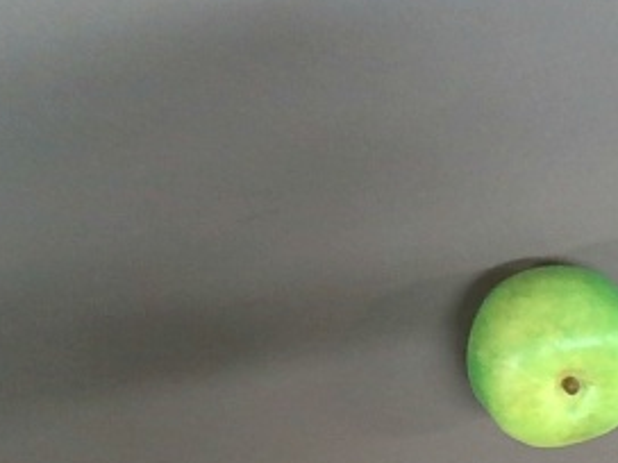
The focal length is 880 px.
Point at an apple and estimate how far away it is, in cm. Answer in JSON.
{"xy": [557, 357], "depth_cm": 37.8}
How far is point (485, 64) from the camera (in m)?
0.383
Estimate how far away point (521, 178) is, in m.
0.406
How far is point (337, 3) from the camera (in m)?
0.366
